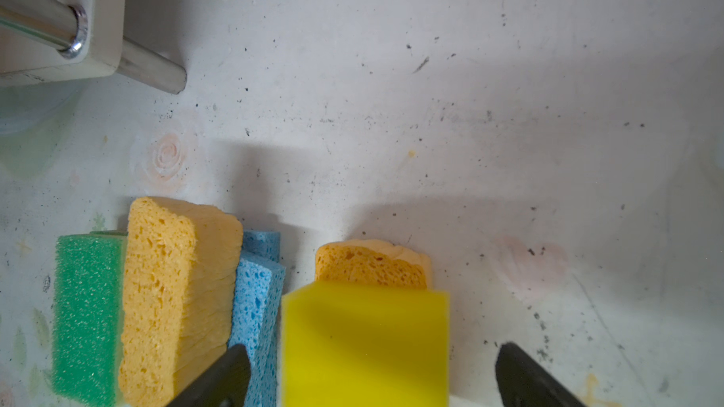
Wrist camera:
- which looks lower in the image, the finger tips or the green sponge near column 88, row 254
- The finger tips.
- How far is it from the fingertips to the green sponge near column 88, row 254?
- 9.1 inches.
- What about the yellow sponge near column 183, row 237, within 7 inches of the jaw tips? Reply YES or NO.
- YES.
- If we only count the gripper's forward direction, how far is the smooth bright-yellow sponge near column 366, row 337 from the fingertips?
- 0.4 inches.
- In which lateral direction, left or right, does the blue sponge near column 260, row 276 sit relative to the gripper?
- Left.
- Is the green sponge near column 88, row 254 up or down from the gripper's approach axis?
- Down.
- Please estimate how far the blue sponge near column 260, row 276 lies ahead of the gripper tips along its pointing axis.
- 2.5 inches.
